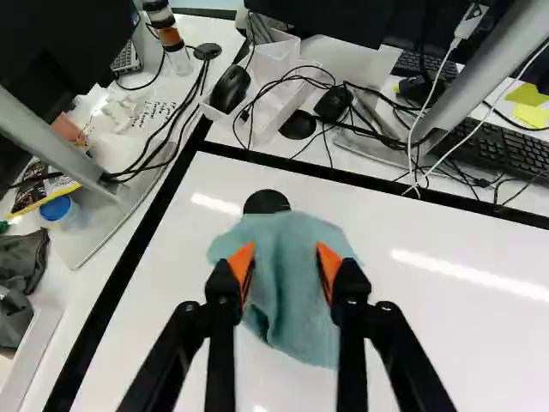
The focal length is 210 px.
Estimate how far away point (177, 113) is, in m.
0.505
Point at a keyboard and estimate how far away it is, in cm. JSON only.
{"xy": [506, 150], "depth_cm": 40.2}
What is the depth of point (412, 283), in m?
0.337
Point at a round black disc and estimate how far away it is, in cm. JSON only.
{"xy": [267, 202], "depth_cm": 38.7}
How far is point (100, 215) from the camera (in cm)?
41.4
